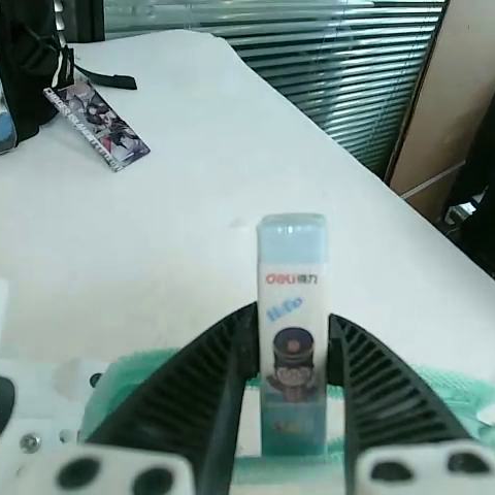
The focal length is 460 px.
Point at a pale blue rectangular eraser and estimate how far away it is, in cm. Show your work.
Location: (294, 249)
Opposite edges: (258, 335), (326, 335)
Span in the image = 326 − 258 = 68 px
Actual span ≈ 1.7 cm
Distance = focal length × actual span ÷ span in the image = 460 × 1.7 ÷ 68 = 11.5 cm
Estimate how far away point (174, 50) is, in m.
0.637
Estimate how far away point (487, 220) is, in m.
0.688
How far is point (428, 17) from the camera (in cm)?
101.5
